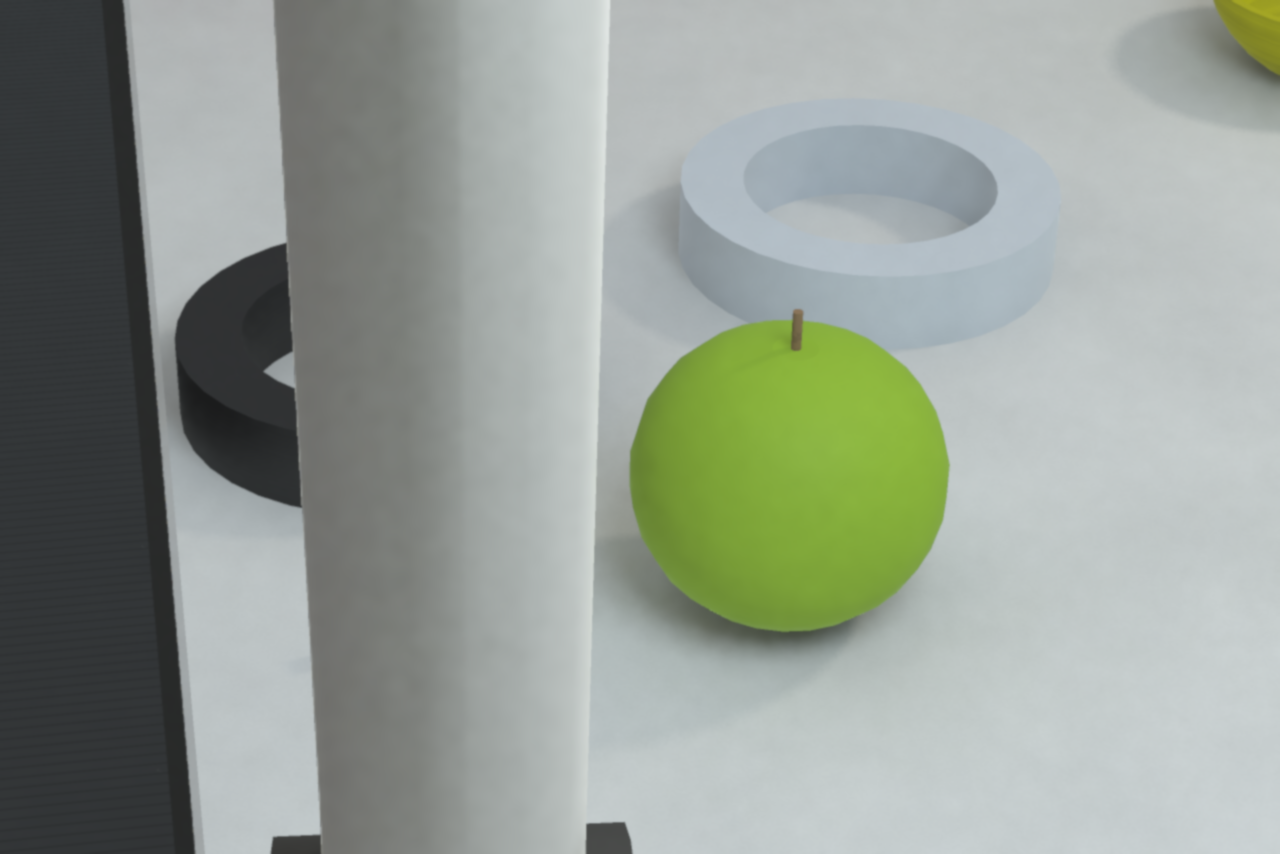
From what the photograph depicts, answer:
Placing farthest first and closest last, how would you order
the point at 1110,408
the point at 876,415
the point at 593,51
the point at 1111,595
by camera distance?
the point at 1110,408
the point at 1111,595
the point at 876,415
the point at 593,51

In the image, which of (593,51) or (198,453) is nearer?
(593,51)

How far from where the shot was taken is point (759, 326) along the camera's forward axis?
27.74 inches

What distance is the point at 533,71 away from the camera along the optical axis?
0.342 m

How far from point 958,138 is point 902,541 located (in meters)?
0.239

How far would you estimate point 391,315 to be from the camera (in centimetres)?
36.2

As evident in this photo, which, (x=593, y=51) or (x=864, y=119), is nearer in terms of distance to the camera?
(x=593, y=51)

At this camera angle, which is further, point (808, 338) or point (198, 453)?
point (198, 453)

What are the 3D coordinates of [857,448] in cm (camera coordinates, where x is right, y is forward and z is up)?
(5.1, 67.6, -0.5)

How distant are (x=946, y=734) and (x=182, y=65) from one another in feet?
1.377

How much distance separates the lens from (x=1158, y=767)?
26.61 inches

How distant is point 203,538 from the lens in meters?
0.746

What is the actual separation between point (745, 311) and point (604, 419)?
0.222 ft

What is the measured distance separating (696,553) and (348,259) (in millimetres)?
334

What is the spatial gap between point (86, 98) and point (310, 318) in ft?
7.928

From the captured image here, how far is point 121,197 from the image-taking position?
144.8 cm

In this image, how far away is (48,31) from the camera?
2.845 metres

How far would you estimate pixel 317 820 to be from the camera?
2.145 feet

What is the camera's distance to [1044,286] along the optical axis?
2.819 ft

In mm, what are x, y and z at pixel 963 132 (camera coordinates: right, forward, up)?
(100, 896, 91)

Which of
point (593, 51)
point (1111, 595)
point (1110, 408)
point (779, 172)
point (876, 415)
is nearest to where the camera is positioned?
point (593, 51)

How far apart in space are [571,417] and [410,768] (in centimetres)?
6.3

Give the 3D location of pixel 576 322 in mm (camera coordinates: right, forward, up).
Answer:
(-8, 374, 13)
